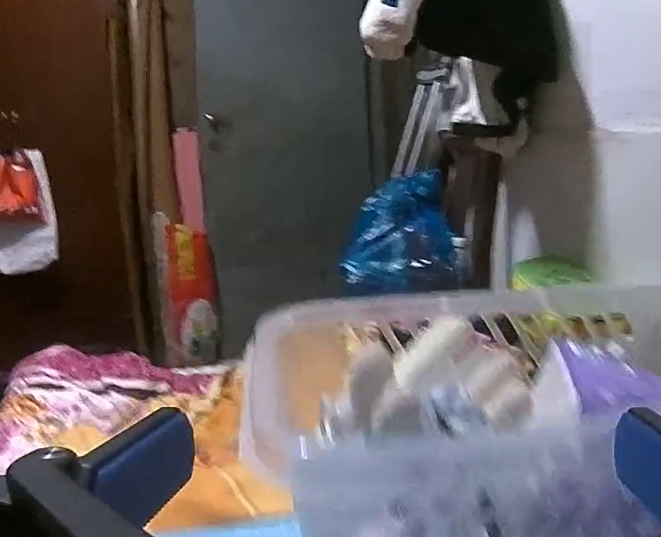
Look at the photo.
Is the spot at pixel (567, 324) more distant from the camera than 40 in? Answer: No
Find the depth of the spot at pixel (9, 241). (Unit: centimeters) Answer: 216.3 cm
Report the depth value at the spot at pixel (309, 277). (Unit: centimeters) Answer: 283.0 cm
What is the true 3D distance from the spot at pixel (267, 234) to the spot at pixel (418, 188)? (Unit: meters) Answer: 1.047 m
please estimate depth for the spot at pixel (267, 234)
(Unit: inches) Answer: 108.6 in
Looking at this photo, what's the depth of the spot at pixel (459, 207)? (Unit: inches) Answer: 71.2 in
